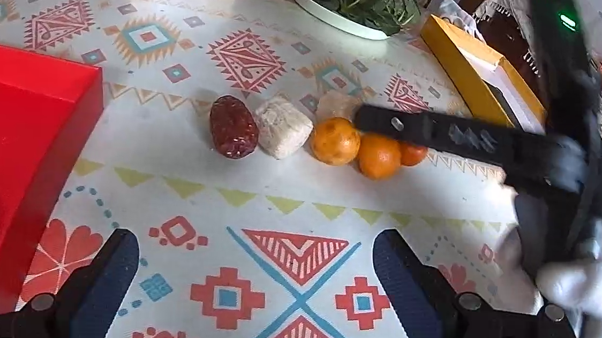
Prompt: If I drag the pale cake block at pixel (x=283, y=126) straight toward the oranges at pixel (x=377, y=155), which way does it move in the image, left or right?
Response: Right.

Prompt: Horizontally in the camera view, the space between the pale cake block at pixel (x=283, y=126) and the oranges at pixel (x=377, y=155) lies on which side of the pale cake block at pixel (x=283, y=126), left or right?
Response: Right.

